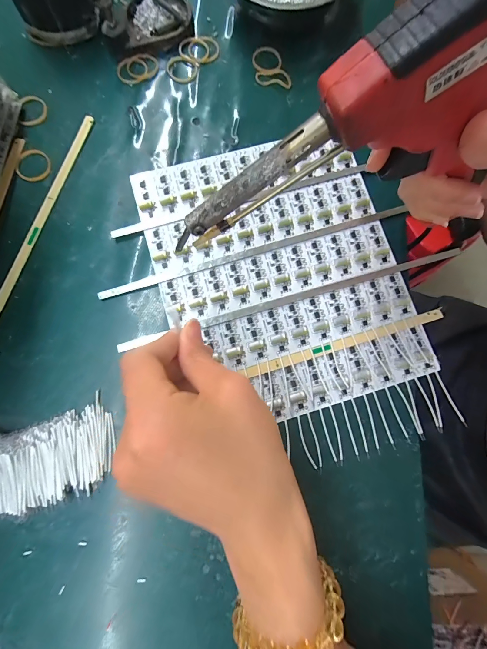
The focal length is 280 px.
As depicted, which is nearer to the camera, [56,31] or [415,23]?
[415,23]

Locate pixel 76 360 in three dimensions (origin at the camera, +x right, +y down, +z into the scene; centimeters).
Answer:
(-13.2, 2.9, 22.2)

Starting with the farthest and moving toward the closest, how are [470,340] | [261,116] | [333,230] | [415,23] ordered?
[470,340] → [261,116] → [333,230] → [415,23]

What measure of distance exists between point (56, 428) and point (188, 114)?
29.4 cm

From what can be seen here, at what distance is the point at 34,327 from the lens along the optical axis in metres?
0.22

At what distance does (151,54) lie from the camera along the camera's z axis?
272 millimetres

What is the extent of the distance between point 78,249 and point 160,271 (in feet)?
0.24

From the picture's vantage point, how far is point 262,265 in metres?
0.24

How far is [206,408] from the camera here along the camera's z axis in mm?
119

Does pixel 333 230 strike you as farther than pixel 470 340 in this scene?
No

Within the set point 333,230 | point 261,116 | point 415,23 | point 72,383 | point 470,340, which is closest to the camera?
point 415,23

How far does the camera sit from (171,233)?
23.6 cm

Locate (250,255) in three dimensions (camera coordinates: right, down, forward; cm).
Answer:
(0.6, -5.8, 23.6)

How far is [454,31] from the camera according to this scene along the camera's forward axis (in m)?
0.10

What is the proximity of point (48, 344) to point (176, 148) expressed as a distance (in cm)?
20.3

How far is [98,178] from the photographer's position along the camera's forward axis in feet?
0.82

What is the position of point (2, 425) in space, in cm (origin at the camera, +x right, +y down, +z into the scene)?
(-18.1, 7.6, 21.0)

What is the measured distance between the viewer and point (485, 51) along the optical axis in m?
0.10

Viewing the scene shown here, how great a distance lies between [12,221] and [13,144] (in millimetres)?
73

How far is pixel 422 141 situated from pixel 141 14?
0.32 metres

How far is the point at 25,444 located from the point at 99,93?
0.31 m

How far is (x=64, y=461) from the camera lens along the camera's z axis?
0.658 feet

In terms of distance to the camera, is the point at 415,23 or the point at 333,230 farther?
the point at 333,230
